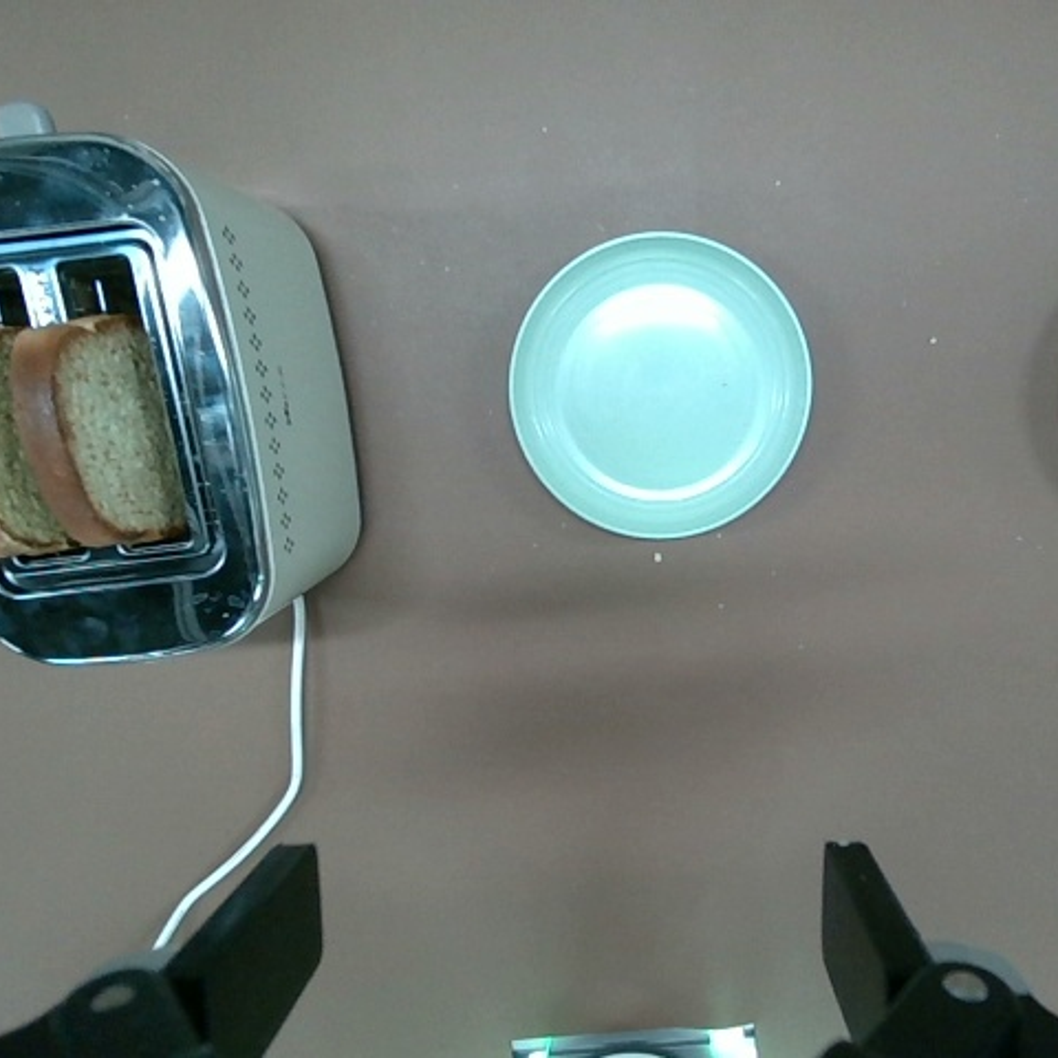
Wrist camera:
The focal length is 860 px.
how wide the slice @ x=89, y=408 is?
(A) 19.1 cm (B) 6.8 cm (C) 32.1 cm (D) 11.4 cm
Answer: B
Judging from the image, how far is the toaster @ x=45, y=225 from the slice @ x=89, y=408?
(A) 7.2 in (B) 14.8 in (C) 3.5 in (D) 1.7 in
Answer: C
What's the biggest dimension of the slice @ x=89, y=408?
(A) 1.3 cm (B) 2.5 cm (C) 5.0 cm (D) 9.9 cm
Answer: D
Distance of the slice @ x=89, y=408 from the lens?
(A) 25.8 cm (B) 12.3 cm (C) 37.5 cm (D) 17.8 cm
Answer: C
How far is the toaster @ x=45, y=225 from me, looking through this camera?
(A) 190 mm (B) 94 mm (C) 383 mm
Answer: C
